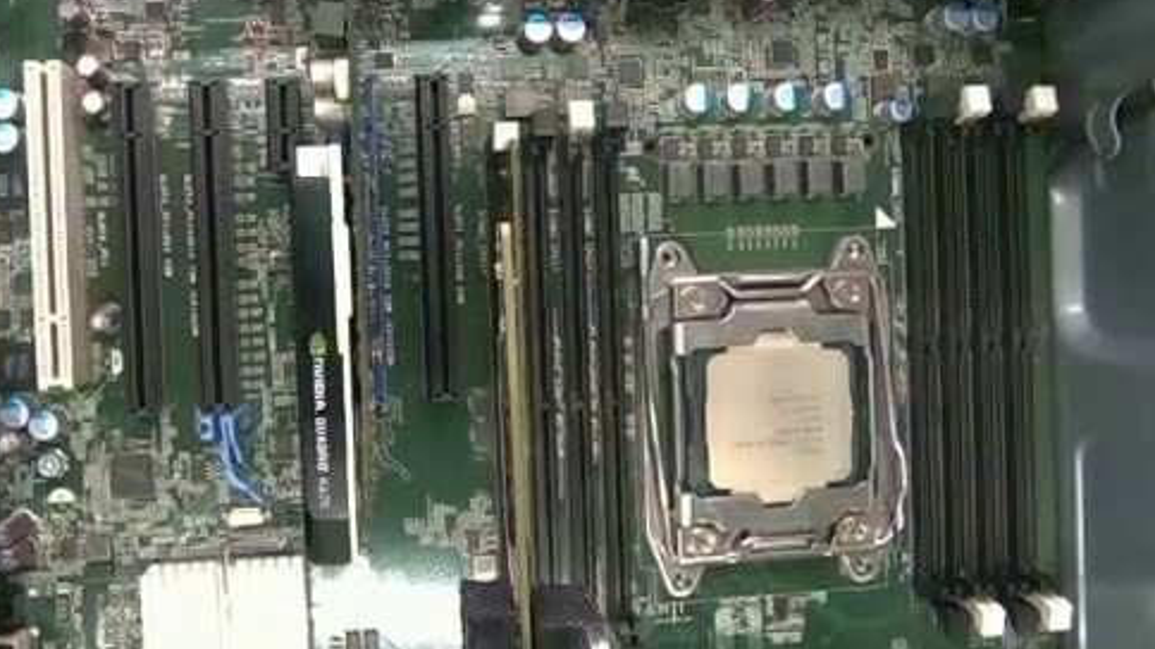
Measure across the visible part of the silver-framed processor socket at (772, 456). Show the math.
Real size ≈ 8.4 cm
Edges: (761, 271), (779, 559)
Apparent size = √((779 − 761)² + (559 − 271)²) = 289 px
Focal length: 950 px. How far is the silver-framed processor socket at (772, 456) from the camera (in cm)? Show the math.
Depth = focal length × real size ÷ apparent size = 950 × 8.4 ÷ 289 = 27.6 cm
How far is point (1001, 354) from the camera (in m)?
0.282
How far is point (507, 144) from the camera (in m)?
0.249
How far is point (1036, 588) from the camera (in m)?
0.274
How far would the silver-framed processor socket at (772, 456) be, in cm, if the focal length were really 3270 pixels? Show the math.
Depth = focal length × real size ÷ apparent size = 3270 × 8.4 ÷ 289 = 95.0 cm
